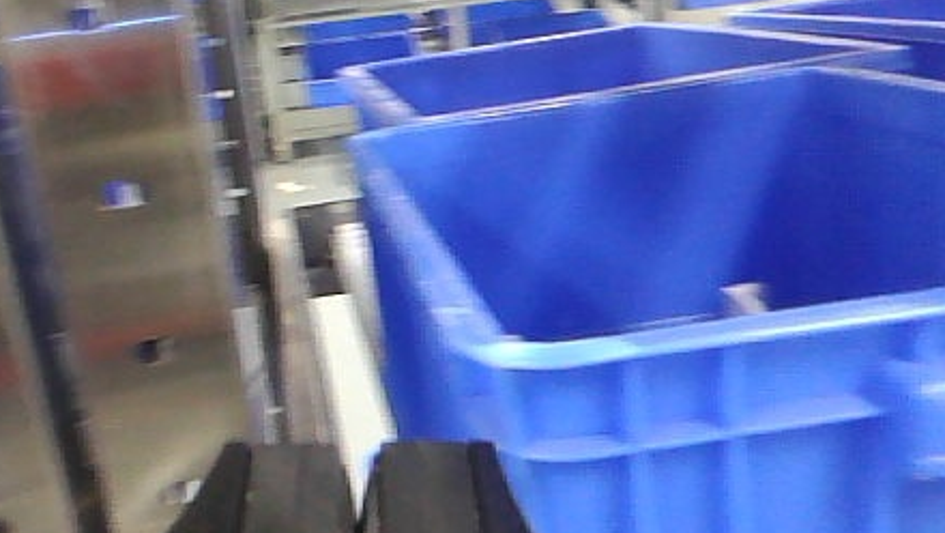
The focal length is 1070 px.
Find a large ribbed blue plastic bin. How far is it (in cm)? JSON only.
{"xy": [522, 74], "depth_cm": 114.8}
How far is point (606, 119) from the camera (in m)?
0.679
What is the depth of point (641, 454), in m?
0.287
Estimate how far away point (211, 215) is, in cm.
29.6
